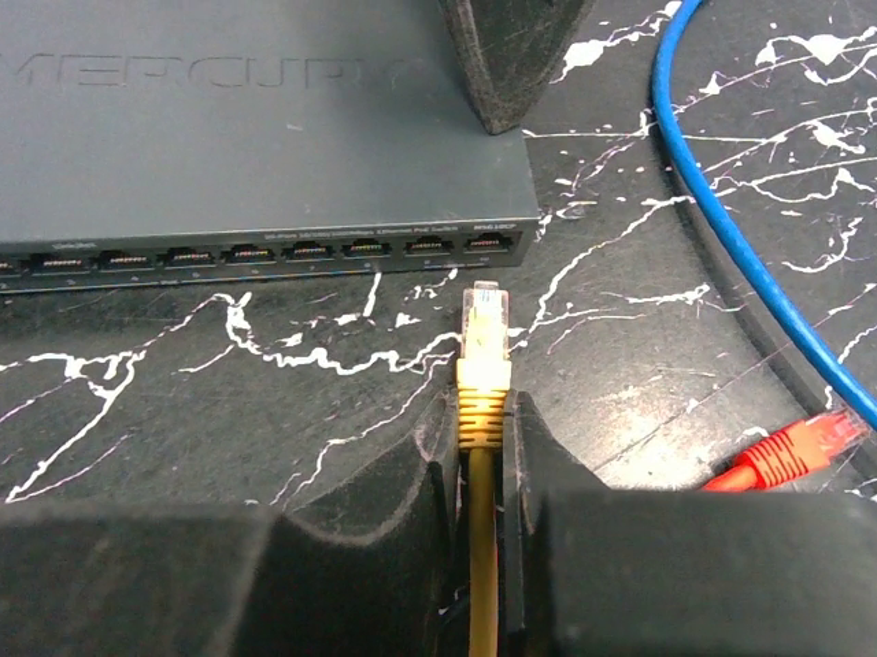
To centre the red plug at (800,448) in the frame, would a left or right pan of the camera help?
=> right
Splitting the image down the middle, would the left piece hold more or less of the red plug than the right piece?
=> less
